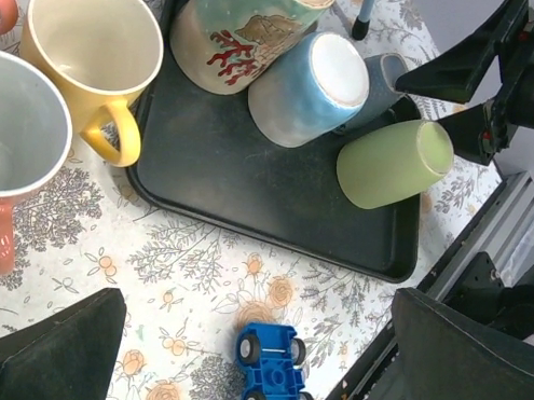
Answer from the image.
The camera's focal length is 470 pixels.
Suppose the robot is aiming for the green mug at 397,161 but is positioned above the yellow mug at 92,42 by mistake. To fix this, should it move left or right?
right
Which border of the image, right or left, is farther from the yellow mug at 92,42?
right
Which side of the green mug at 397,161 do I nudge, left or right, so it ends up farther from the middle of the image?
left
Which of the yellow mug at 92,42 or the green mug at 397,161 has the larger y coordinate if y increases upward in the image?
the yellow mug
